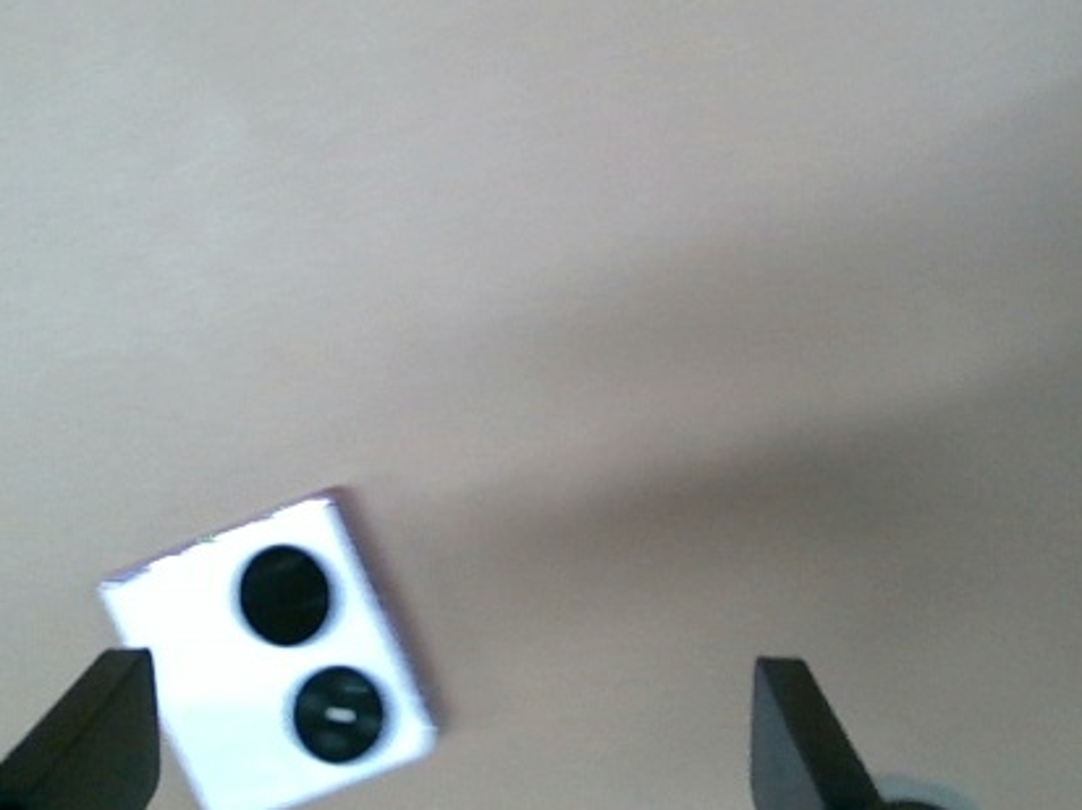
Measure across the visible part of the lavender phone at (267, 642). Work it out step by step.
Real span ≈ 8.5 cm
Endpoints: (220, 535), (333, 789)
Span in pixels = √((333 − 220)² + (789 − 535)²) = 278 px
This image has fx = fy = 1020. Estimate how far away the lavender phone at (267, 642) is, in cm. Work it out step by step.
Depth = focal length × real span / span in pixels = 1020 × 8.5 / 278 = 31.2 cm
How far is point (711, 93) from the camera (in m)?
0.298
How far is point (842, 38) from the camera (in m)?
0.296
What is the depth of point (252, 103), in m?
0.300
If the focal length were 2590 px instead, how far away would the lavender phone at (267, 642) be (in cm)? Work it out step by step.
Depth = focal length × real span / span in pixels = 2590 × 8.5 / 278 = 79.2 cm
